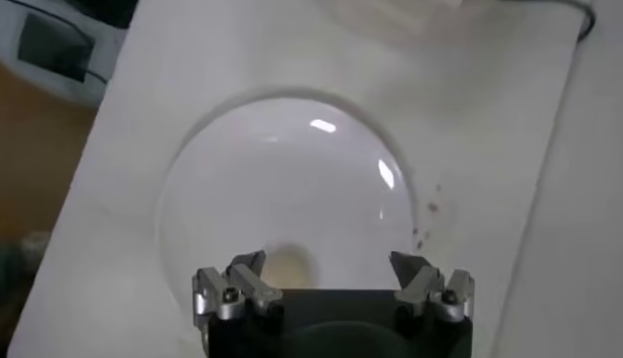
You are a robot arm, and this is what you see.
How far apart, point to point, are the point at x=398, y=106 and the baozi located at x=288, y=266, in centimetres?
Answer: Approx. 25.8 cm.
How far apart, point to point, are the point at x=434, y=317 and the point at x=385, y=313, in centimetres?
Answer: Approx. 2.3 cm.
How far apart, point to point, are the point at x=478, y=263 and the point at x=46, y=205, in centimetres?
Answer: Approx. 119.7 cm.
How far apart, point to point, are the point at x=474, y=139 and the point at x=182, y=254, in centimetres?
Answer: Approx. 41.8 cm.
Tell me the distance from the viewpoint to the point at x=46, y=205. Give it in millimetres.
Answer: Approx. 1020 mm.
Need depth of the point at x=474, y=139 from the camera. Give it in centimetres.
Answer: Approx. 46.4 cm.
